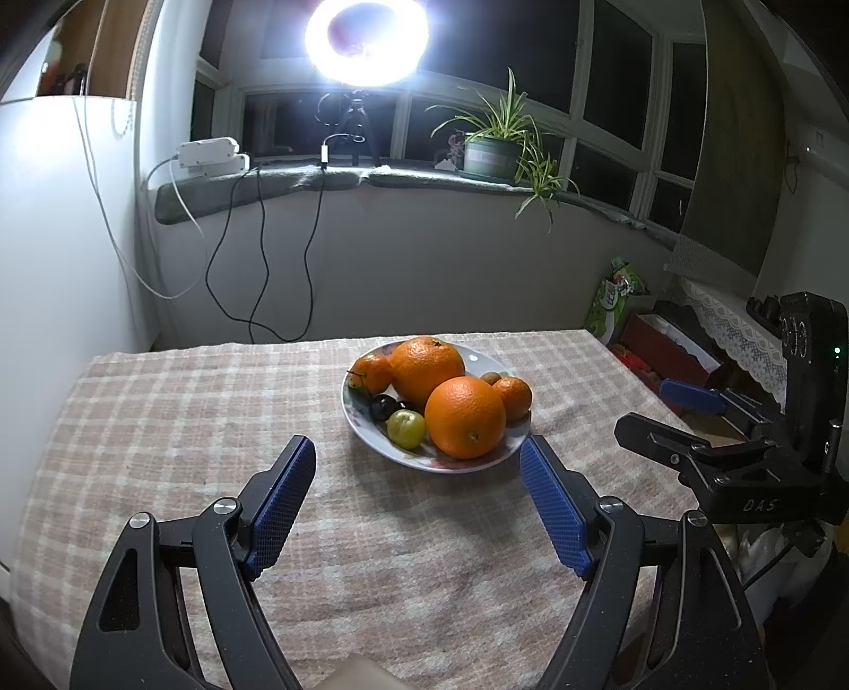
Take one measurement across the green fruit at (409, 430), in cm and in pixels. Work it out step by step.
Real size ≈ 3.4 cm
Endpoints: (390, 416), (423, 441)
Size in the image = √((423 − 390)² + (441 − 416)²) = 41 px
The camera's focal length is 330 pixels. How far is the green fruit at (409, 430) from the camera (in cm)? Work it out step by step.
Distance = focal length × real size / size in the image = 330 × 3.4 / 41 = 27.4 cm
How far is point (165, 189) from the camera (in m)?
0.42
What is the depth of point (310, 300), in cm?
66.0
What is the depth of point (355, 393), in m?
0.29
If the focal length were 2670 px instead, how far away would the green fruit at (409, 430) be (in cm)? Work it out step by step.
Distance = focal length × real size / size in the image = 2670 × 3.4 / 41 = 221.4 cm
